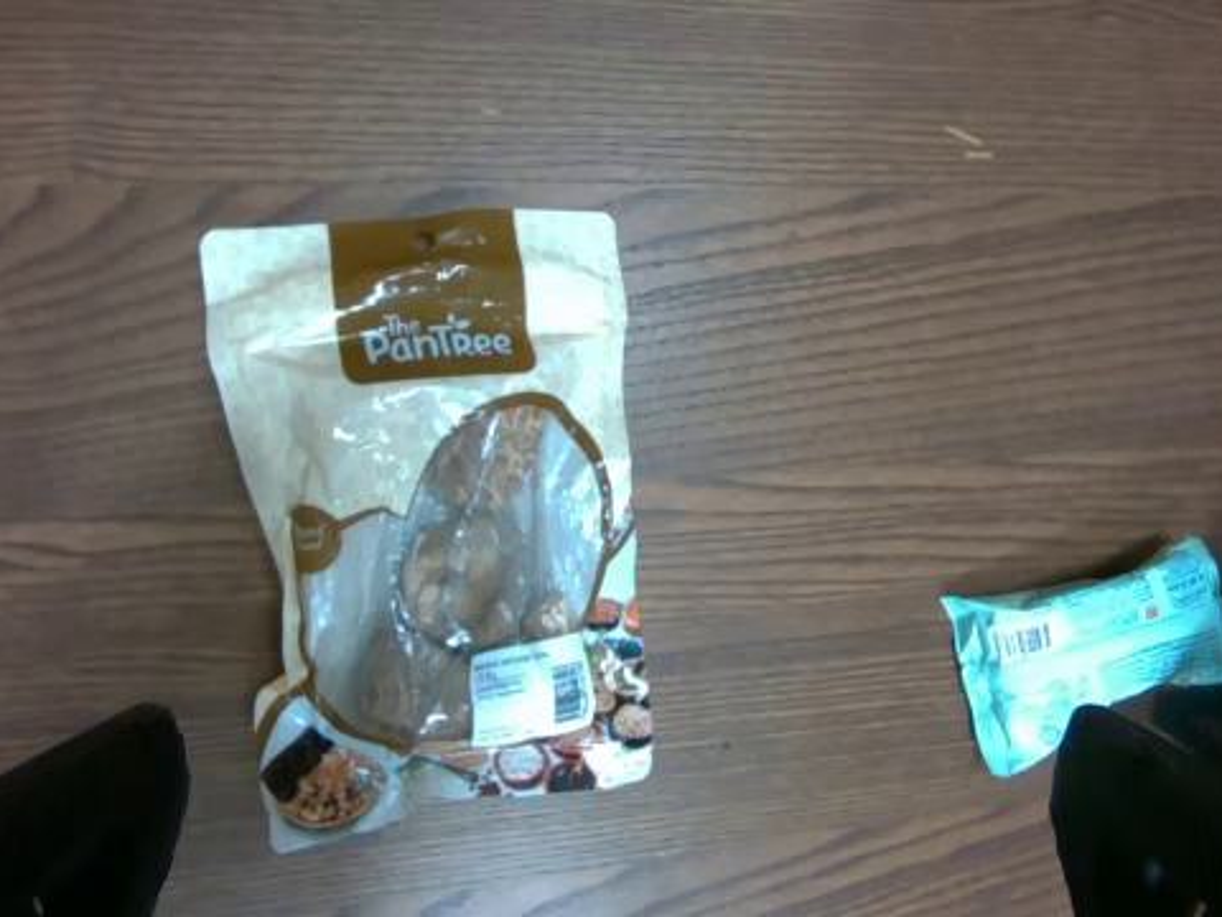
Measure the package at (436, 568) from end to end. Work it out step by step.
True span ≈ 21.8 cm
Edge pixels: (408, 219), (456, 798)
Span in pixels = √((456 − 408)² + (798 − 219)²) = 581 px
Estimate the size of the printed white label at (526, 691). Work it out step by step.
True span ≈ 4.6 cm
Edge pixels: (472, 702), (589, 679)
Span in pixels = √((589 − 472)² + (702 − 679)²) = 119 px
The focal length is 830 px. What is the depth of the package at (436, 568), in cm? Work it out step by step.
Depth = focal length × true span / span in pixels = 830 × 21.8 / 581 = 31.1 cm
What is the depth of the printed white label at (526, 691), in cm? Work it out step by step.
Depth = focal length × true span / span in pixels = 830 × 4.6 / 119 = 32.1 cm
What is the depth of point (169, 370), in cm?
30.6
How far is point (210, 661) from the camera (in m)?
0.313
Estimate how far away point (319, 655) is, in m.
0.294
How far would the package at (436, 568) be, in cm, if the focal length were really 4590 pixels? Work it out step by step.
Depth = focal length × true span / span in pixels = 4590 × 21.8 / 581 = 172.2 cm
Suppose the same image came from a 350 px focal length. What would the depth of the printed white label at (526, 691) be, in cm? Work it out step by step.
Depth = focal length × true span / span in pixels = 350 × 4.6 / 119 = 13.5 cm
